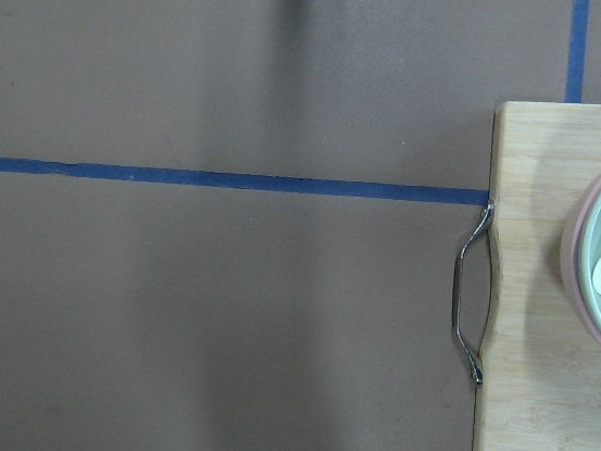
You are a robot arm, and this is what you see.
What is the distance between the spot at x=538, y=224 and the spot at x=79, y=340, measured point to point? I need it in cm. ~31.6 centimeters
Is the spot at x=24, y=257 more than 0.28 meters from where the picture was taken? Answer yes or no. yes
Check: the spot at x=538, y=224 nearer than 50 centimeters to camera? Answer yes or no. yes
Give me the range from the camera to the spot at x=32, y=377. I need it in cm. ~35.3 centimeters
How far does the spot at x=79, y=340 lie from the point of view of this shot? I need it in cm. ~35.1 centimeters
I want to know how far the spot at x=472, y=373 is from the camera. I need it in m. ~0.327 meters
